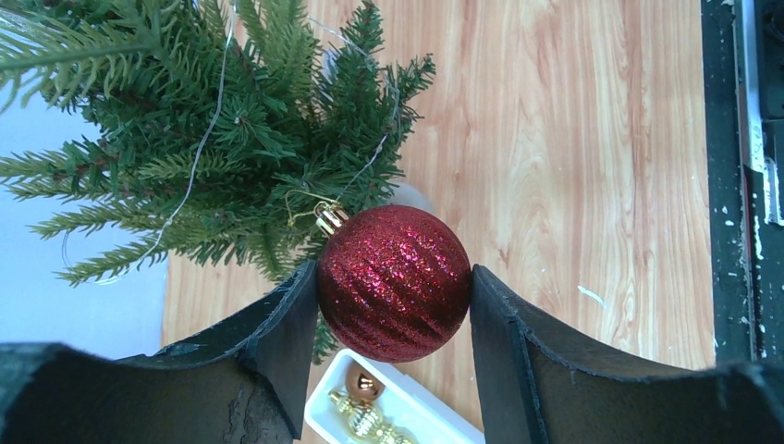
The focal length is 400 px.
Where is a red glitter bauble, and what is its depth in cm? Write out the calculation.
Position in the image: (393, 265)
Edges: (394, 205), (394, 362)
Apparent span = 362 - 205 = 157 px
Physical span ≈ 5.5 cm
Distance = focal length · physical span / apparent span = 400 · 5.5 / 157 = 14.0 cm
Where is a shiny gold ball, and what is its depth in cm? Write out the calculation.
Position in the image: (363, 386)
Edges: (346, 373), (376, 398)
Apparent span = √((376 - 346)² + (398 - 373)²) = 39 px
Physical span ≈ 4.4 cm
Distance = focal length · physical span / apparent span = 400 · 4.4 / 39 = 45.1 cm
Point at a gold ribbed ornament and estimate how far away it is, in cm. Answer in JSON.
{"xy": [368, 425], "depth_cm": 45.1}
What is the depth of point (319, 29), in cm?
57.7
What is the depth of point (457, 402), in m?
0.46
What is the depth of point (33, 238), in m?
0.45
